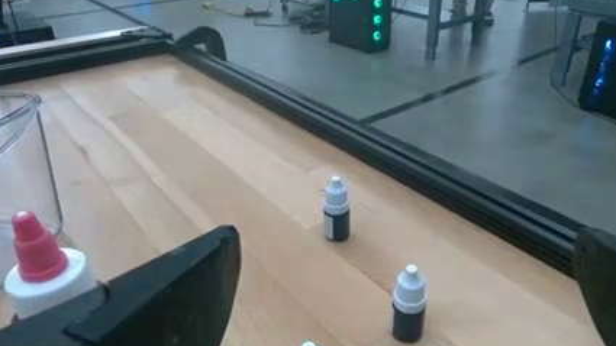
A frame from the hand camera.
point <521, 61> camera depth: 99.1 inches
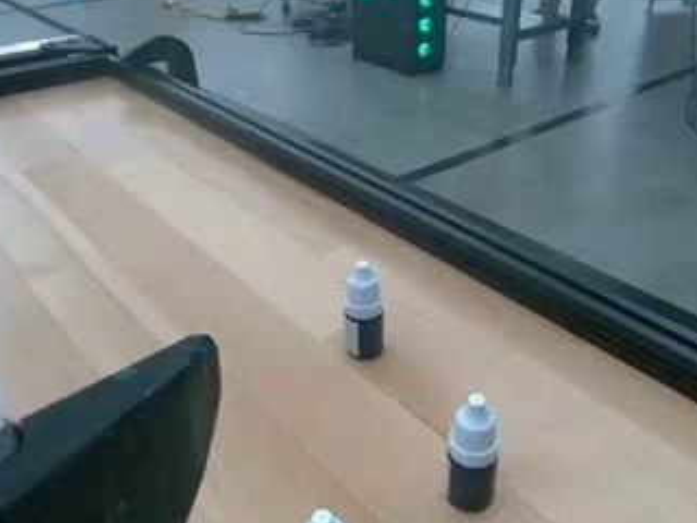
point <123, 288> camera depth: 15.4 inches
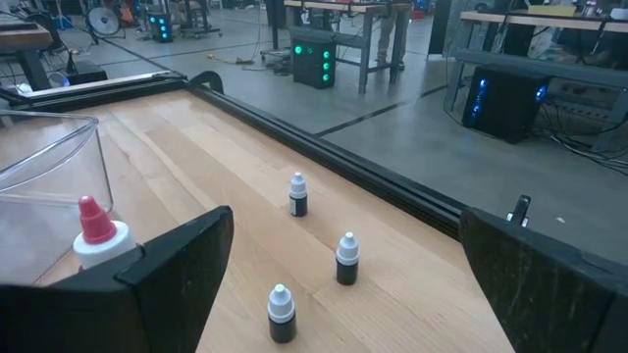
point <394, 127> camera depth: 82.7 inches
